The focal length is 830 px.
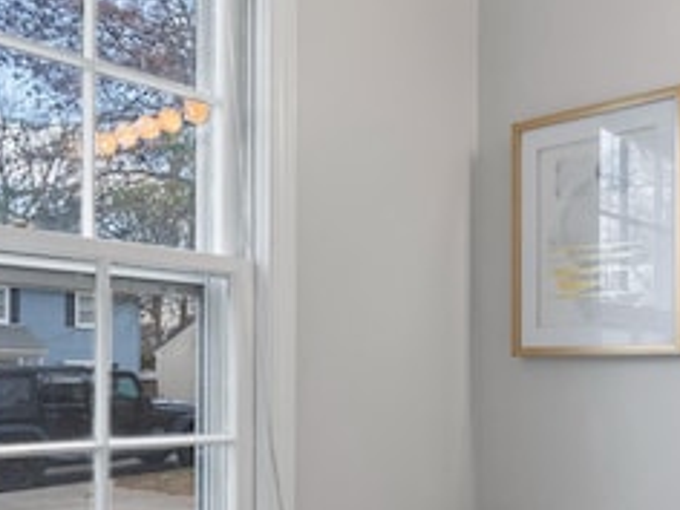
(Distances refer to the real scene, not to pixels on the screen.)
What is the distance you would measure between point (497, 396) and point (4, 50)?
3.94 ft

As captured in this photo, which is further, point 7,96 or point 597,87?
point 597,87

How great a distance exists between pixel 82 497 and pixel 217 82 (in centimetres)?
82

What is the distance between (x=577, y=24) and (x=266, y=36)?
2.31 ft

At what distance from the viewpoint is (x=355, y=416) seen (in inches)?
71.5

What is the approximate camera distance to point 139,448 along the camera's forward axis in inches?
61.4

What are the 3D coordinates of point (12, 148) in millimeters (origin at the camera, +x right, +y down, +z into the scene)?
(-504, -154, 1525)

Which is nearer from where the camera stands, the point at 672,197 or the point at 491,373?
the point at 672,197

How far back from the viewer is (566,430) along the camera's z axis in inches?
72.1

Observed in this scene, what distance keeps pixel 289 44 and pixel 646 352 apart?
0.95m

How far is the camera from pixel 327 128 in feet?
6.08

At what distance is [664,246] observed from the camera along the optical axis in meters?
1.69

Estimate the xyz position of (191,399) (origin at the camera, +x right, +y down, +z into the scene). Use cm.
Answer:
(-27, 28, 166)

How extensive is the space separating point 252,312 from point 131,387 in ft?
0.87

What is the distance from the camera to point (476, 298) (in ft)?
6.84

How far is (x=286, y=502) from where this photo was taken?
1.67 metres

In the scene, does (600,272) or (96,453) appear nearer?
(96,453)

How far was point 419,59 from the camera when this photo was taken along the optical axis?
2.05 m

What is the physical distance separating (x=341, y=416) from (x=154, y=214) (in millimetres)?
542

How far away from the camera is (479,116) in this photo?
7.09ft

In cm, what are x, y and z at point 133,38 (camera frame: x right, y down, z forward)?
(-35, -37, 169)
